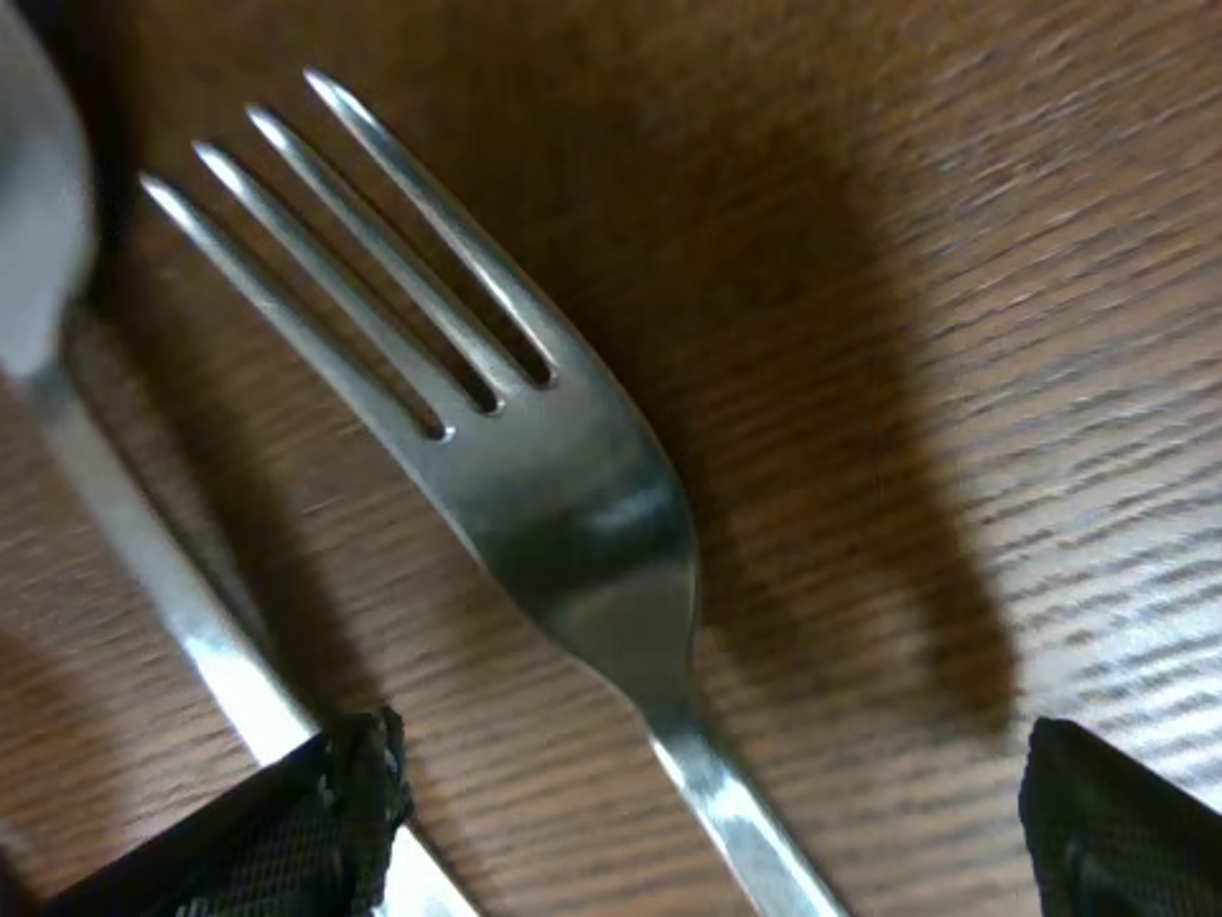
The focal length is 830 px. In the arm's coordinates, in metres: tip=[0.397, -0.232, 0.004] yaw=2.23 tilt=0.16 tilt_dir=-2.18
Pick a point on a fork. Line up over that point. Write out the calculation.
Fork: at (543, 475)
Spot straight below the gripper: (705, 711)
Error right in the picture: about -0.019 m
Error up in the picture: about 0.031 m
Picture right, in the arm's axes = (cos(yaw), sin(yaw)) = (cos(2.23), sin(2.23)) = (-0.612, 0.790)
Picture up, in the arm's axes = (-sin(yaw), cos(yaw)) = (-0.790, -0.612)
Move = error right * picture right + error up * picture up = -0.019 * (-0.612, 0.790) + 0.031 * (-0.790, -0.612) = (-0.013, -0.034) m
Target = tip + move = (0.397, -0.232) + (-0.013, -0.034) = (0.384, -0.266) m
Distance to move = sqrt((-0.013)^2 + (-0.034)^2) = 0.036 m
Lined up already (within 0.02 m)? 0.036 >= 0.02, so no
